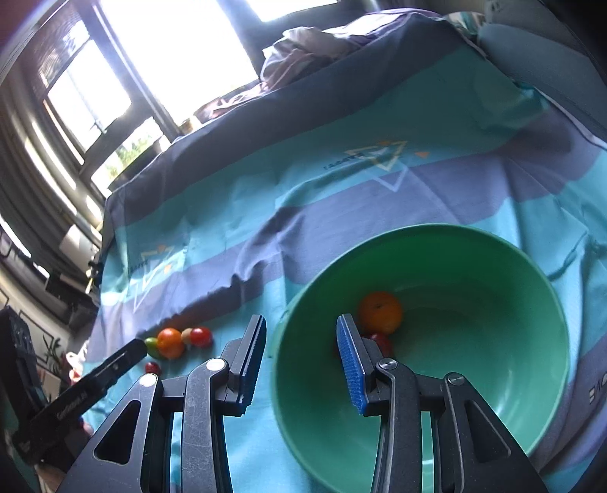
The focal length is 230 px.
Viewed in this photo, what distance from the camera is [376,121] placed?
44.7 cm

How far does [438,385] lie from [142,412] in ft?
0.333

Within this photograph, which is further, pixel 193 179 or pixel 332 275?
pixel 193 179

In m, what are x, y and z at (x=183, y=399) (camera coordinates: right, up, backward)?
(-0.040, -0.047, -0.061)

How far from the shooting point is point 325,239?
323mm

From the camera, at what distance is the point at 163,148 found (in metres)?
1.040

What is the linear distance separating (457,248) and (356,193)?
22.6 centimetres

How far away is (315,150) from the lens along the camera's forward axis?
489 mm

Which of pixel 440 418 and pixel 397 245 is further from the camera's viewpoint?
pixel 397 245

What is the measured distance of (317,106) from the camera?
0.464 m

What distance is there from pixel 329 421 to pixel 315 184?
36.6 cm

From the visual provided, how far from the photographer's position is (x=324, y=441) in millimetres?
128

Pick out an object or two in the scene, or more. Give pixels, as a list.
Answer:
- green bowl [531,398]

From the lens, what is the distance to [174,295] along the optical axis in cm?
37.5

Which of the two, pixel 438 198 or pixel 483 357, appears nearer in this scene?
pixel 483 357

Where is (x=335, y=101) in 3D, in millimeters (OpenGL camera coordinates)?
(77, 368, -450)

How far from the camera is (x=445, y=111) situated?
0.362 metres

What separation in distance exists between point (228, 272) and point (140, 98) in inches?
45.26
